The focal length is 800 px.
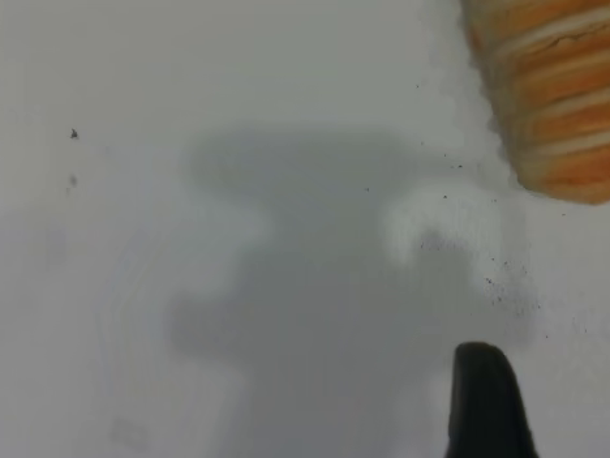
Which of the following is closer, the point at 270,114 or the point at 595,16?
the point at 595,16

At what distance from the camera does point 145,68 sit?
35.2 cm

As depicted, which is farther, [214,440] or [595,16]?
[214,440]

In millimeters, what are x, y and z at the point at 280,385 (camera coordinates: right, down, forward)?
(-11, 70, 357)

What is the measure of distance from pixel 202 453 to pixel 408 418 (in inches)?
3.64

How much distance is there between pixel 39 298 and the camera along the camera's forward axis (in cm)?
35.7

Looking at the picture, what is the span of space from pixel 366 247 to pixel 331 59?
0.085 m

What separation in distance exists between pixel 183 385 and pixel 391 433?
9.5 cm

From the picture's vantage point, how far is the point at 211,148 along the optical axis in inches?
13.90

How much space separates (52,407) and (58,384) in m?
0.011

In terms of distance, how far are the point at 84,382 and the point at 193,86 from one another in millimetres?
138

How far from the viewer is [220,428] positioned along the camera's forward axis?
0.358m

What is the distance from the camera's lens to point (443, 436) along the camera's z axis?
0.097 m

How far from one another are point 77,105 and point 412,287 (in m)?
0.167

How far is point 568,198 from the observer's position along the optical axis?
0.325 meters

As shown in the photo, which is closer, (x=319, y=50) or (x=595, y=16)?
(x=595, y=16)

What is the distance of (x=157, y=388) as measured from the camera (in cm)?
35.8

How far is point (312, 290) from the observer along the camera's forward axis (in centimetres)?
35.5

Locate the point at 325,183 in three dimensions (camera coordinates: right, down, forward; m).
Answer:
(0.009, -0.020, 0.353)

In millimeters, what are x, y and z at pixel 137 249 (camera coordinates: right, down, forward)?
(-73, 9, 355)

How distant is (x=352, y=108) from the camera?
352mm
